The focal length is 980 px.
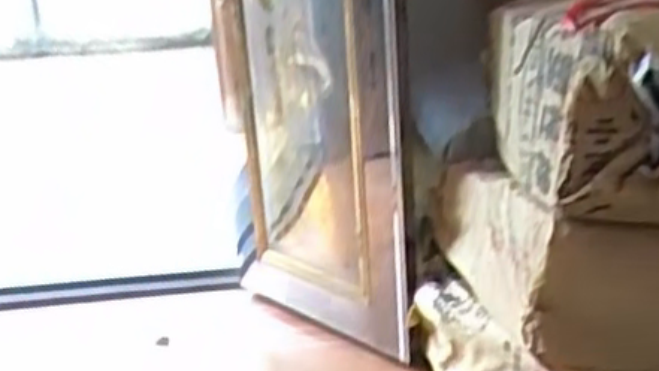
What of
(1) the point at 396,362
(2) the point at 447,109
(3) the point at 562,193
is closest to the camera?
(3) the point at 562,193

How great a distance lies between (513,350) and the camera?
1.754m

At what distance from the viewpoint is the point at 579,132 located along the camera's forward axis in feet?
4.566

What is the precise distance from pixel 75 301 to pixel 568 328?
5.757 feet

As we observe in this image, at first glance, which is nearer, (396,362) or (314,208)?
(396,362)

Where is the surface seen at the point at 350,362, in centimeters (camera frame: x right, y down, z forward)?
(5.0, 41.9, 231.0)

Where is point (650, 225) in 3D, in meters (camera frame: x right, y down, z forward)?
(0.470, 0.059, 1.449)

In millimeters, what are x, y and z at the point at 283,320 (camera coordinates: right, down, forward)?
(-124, 361, 2610)

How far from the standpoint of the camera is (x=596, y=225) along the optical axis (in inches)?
57.63

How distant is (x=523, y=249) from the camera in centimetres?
160.3

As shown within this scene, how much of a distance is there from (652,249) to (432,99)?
3.796 ft

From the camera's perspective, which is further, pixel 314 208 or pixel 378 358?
pixel 314 208

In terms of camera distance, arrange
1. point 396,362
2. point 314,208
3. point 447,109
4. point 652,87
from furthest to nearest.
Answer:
point 314,208 → point 447,109 → point 396,362 → point 652,87

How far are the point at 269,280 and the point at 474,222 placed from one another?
0.967 m

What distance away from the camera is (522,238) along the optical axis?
160.1 centimetres

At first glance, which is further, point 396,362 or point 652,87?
point 396,362

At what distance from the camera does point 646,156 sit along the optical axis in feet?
4.601

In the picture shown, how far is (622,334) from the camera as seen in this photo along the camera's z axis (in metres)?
1.456

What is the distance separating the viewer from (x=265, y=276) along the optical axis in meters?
2.731

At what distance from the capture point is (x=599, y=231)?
4.819 feet

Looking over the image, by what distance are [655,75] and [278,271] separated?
153.1 centimetres

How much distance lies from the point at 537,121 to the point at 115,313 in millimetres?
1695

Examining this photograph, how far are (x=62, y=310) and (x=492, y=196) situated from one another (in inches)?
62.62
